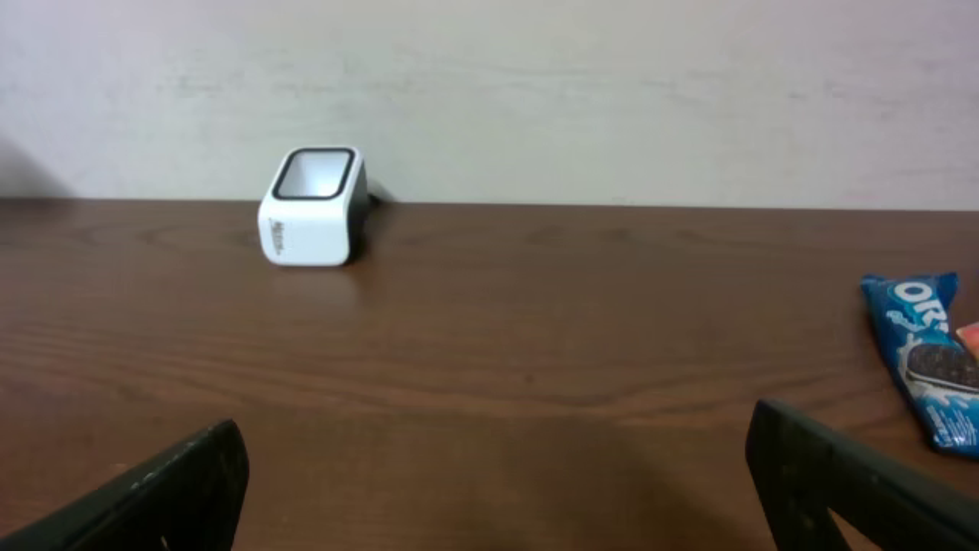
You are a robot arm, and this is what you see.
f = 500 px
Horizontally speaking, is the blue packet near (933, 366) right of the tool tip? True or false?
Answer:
true
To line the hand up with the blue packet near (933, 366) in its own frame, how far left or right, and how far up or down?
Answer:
0.284 m to the right, 0.113 m down
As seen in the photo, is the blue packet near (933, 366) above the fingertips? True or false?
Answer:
true
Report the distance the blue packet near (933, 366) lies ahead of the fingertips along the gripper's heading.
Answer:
approx. 0.190 m
